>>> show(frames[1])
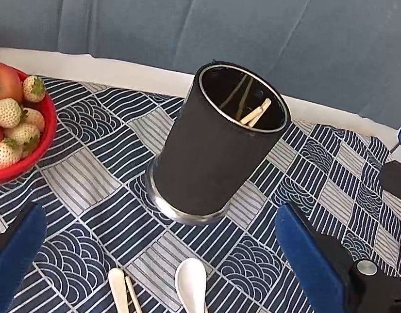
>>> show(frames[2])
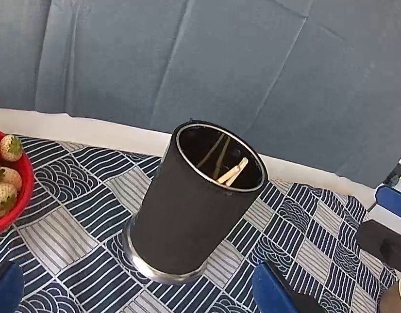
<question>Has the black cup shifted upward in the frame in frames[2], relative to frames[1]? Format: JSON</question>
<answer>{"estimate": "no"}</answer>
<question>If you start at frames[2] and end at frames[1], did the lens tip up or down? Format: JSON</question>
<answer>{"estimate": "down"}</answer>
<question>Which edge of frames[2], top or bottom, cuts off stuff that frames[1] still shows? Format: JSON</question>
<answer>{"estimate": "bottom"}</answer>
